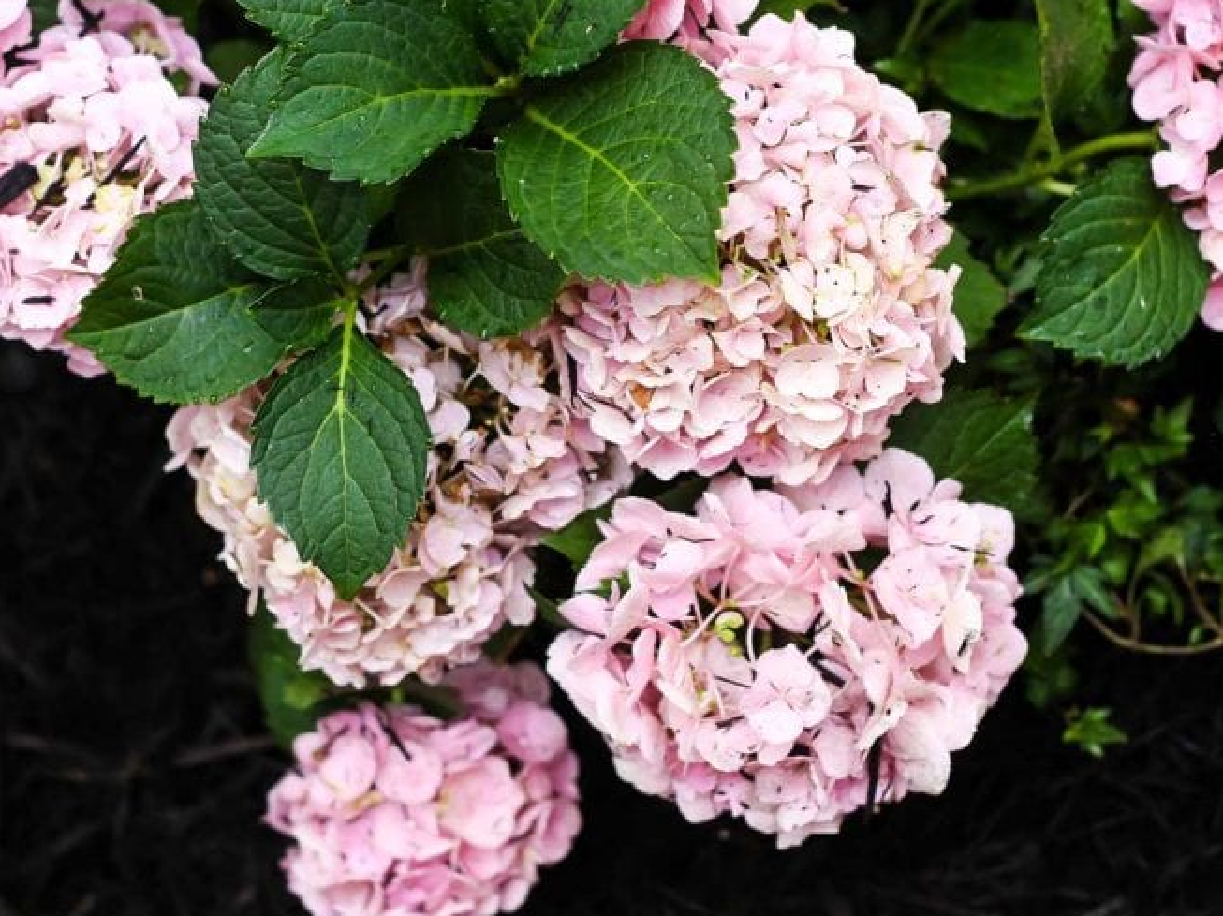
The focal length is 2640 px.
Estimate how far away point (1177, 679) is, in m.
1.100
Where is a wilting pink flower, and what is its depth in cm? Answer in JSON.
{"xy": [795, 641], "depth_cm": 89.1}
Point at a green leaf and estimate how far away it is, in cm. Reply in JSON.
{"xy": [343, 458], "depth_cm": 87.2}
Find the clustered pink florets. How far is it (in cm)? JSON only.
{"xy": [785, 280], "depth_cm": 85.6}
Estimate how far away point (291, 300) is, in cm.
89.4
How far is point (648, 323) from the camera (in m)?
0.860
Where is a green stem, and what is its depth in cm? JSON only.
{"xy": [1051, 165], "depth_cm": 98.9}
